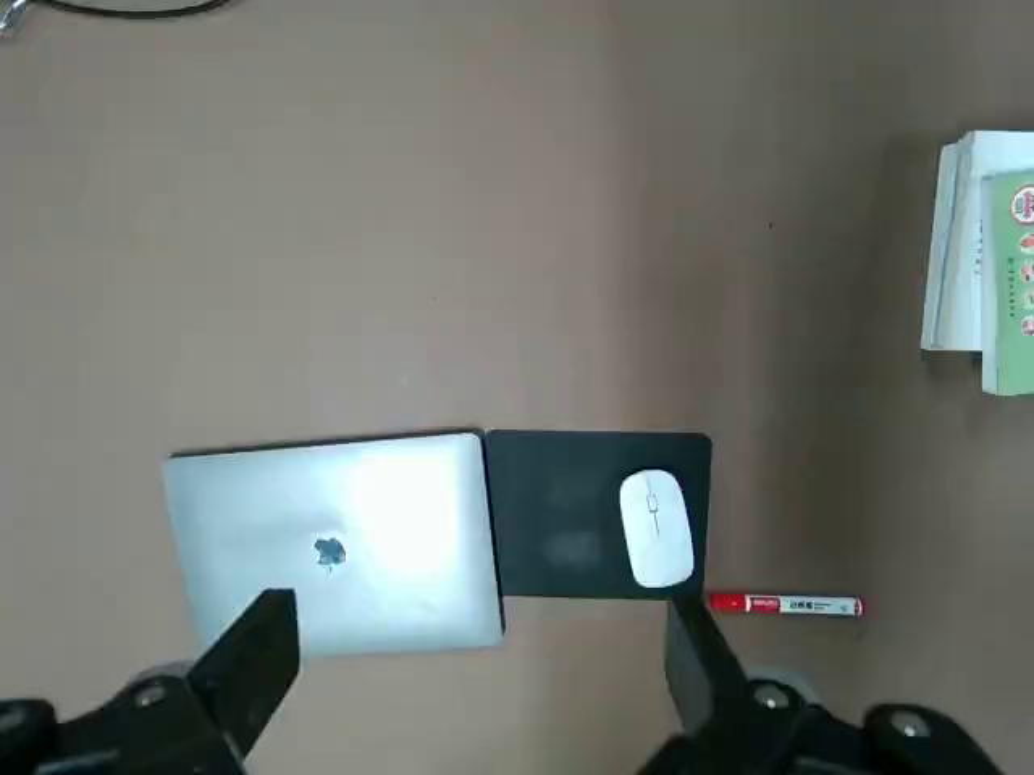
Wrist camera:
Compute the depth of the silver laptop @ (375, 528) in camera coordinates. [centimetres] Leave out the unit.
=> 59.2
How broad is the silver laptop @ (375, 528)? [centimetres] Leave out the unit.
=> 20.8
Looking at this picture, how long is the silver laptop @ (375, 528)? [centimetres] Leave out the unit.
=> 30.5
